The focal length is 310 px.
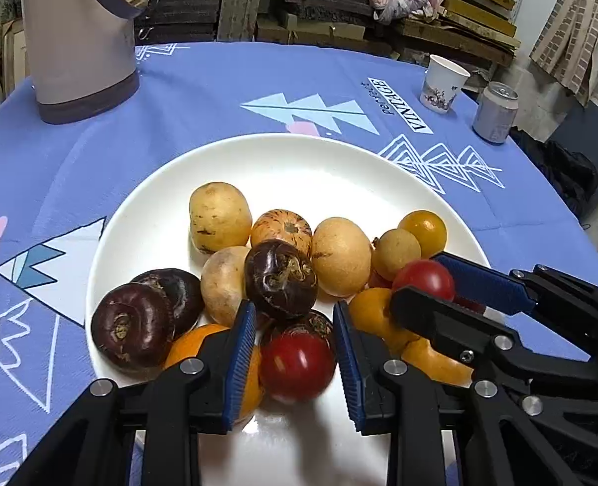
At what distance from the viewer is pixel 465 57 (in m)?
1.155

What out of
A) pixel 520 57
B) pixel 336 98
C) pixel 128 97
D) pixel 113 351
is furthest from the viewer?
pixel 520 57

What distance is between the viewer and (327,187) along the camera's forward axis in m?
0.244

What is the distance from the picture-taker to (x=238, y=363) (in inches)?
3.43

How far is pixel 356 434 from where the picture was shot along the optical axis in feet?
0.455

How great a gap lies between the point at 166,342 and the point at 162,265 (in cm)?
7.1

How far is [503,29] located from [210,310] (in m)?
1.793

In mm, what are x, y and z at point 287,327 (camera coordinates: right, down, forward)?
(-5, 41, 143)

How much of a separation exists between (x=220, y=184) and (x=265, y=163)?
2.84 inches

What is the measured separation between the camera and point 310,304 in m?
0.145

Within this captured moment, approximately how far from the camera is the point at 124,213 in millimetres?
166

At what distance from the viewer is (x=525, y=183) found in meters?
0.350

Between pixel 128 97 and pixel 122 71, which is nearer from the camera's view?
pixel 122 71

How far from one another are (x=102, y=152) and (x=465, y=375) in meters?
0.347

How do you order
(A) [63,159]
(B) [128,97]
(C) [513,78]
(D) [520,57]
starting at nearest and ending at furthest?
(A) [63,159] → (B) [128,97] → (D) [520,57] → (C) [513,78]

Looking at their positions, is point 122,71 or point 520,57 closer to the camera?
point 122,71

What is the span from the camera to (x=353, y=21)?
1.065 meters

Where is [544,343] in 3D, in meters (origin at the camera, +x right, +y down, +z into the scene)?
(0.217, 0.091, 0.195)

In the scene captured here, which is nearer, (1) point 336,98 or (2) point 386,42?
(1) point 336,98

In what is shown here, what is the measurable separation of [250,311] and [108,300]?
6.8cm

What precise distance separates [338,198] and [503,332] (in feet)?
0.566

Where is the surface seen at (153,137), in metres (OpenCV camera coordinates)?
(-0.148, -0.106, 0.272)

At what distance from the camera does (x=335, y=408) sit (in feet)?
0.482
